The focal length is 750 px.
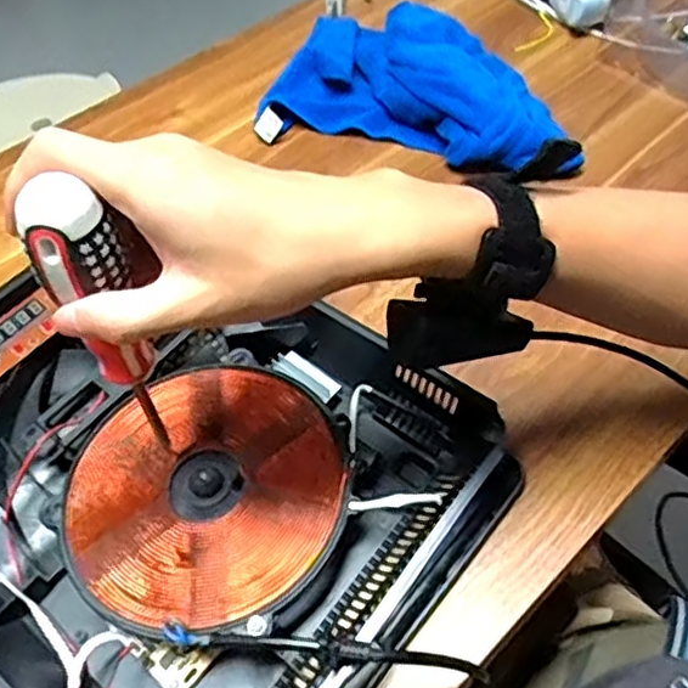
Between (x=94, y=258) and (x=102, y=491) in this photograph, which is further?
(x=102, y=491)

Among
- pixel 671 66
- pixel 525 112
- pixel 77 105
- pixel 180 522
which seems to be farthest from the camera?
pixel 77 105

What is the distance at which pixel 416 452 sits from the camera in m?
0.475

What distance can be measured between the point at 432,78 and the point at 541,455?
1.149 feet

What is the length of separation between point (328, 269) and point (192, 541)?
0.631ft

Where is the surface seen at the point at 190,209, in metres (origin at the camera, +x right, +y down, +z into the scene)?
(-0.058, -0.052, 0.287)

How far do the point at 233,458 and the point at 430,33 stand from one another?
0.478 metres

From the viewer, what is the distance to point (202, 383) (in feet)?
1.542

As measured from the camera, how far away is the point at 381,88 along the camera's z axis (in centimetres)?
69.2

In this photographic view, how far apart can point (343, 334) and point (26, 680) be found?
10.03 inches

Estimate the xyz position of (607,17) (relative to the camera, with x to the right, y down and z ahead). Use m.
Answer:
(0.278, -0.345, 0.749)

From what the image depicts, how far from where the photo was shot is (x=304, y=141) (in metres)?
0.694

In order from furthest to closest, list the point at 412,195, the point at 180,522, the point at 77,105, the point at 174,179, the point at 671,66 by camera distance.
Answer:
the point at 77,105 → the point at 671,66 → the point at 180,522 → the point at 412,195 → the point at 174,179

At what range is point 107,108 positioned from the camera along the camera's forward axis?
2.467 ft

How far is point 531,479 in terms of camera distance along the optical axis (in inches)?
18.66

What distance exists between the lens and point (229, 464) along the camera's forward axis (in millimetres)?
438

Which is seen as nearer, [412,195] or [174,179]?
[174,179]

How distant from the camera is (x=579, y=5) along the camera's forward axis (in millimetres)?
752

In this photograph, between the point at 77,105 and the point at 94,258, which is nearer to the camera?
the point at 94,258

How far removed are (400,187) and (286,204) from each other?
0.052 meters

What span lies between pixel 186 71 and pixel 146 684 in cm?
58.6

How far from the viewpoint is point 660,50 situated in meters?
0.697

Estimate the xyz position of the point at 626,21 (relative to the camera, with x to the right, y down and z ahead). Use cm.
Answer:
(29.5, -33.7, 74.0)
